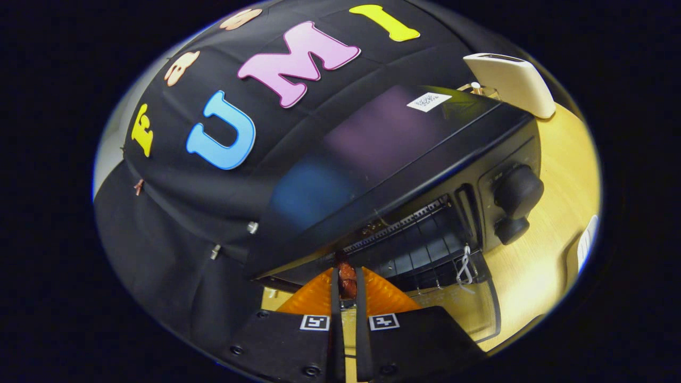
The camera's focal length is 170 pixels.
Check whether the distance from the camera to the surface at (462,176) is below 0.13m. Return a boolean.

True

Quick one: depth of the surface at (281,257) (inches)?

5.7in.

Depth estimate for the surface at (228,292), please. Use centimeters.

69.7cm.

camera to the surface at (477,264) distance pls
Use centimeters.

14.9cm.

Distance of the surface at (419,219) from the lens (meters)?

0.243m.

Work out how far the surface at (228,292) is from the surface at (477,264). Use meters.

1.140m.

